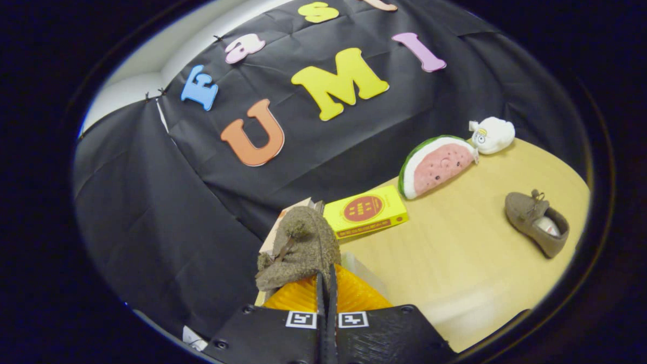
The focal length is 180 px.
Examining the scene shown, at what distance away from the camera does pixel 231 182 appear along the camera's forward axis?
86.5 cm

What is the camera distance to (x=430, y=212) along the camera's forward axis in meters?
0.430

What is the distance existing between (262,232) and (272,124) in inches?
28.34

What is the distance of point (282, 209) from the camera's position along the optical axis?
36.42 inches

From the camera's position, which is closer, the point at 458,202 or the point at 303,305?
the point at 303,305

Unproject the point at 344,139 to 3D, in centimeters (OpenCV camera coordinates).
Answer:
(9.0, -21.8, 76.0)

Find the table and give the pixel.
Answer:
(526, 213)

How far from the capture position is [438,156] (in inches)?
17.72

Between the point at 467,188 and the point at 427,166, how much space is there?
16.0 cm

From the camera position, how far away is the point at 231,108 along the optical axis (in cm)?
73.2

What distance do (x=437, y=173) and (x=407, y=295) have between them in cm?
41.1

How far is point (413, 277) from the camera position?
11.47 inches

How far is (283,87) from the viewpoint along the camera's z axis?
67.8cm

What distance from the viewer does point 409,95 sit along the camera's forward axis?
0.634 metres

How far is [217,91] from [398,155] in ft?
3.364

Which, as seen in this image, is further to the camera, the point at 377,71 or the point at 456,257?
the point at 377,71

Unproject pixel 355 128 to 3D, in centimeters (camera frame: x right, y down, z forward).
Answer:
(13.9, -27.5, 73.6)

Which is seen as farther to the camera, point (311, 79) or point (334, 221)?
point (311, 79)
